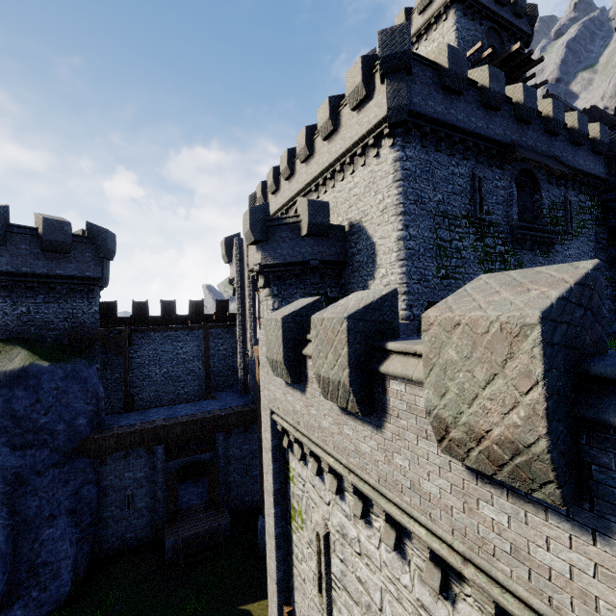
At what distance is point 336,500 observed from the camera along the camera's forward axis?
7762 mm

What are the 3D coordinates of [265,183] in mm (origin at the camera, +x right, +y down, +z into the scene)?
(-3915, -11394, 28156)

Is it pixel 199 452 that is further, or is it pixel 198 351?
pixel 198 351

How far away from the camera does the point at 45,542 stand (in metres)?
12.7

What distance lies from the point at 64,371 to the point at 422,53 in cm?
3635

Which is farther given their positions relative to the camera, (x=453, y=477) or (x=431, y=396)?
(x=453, y=477)

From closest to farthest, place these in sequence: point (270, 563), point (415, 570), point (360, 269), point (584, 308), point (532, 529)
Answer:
point (584, 308)
point (532, 529)
point (415, 570)
point (270, 563)
point (360, 269)

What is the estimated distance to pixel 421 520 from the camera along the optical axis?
4539mm

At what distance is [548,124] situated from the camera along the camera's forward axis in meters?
18.4

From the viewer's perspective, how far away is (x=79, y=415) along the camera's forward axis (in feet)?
49.6

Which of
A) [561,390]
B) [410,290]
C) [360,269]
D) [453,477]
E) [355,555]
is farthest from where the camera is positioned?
[360,269]

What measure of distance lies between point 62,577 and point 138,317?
1478 cm

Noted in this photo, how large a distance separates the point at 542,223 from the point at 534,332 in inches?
830

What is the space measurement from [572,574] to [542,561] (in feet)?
0.86

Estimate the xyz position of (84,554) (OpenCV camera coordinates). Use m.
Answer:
(-10.08, 11.12, 13.87)

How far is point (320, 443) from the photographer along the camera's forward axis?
726 cm

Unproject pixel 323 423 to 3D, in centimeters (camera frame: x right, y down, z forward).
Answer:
(37, 269, 720)

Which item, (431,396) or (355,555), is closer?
(431,396)

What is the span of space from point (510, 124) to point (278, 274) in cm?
1531

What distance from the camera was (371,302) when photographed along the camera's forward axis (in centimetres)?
560

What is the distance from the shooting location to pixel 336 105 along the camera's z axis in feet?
57.4

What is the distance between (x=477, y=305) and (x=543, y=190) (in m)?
21.4

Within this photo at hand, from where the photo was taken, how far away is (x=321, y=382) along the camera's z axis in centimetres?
632
